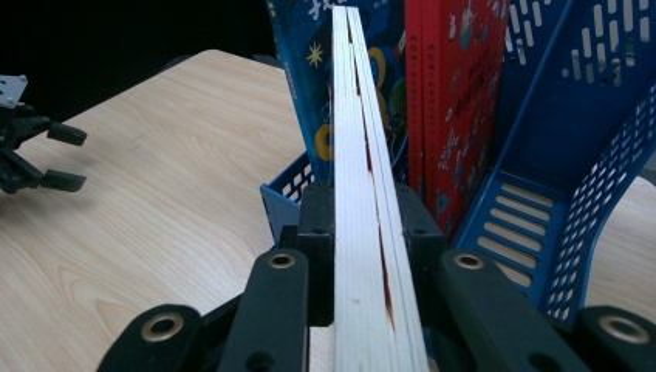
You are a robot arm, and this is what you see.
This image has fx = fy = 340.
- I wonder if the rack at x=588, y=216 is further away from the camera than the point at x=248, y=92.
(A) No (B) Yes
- (A) No
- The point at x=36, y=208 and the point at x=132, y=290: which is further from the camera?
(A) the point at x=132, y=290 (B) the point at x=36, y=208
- (B) the point at x=36, y=208
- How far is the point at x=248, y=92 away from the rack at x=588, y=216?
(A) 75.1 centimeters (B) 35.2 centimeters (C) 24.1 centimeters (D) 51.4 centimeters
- (D) 51.4 centimeters
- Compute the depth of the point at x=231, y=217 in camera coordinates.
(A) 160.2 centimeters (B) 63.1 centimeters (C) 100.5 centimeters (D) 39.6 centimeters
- (D) 39.6 centimeters
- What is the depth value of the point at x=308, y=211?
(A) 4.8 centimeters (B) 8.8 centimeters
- (B) 8.8 centimeters
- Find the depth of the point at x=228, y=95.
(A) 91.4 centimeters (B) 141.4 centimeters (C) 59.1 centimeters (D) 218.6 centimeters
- (C) 59.1 centimeters
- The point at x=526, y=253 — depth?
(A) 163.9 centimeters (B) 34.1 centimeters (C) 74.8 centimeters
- (B) 34.1 centimeters
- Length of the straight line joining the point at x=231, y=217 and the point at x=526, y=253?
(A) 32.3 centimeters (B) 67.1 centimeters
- (A) 32.3 centimeters
